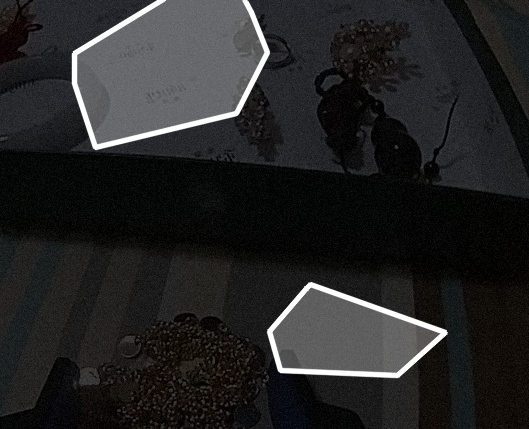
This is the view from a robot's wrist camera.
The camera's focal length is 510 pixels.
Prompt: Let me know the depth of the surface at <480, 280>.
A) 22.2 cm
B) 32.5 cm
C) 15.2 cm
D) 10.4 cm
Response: C

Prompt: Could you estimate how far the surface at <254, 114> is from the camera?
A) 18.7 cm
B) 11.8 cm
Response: A

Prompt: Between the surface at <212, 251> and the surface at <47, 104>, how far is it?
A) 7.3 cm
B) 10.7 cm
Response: B

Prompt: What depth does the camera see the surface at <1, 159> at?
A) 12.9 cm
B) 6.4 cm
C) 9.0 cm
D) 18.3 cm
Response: A

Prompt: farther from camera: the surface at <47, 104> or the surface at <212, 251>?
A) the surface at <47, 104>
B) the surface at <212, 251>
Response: A

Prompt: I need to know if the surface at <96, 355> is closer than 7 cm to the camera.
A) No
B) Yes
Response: A

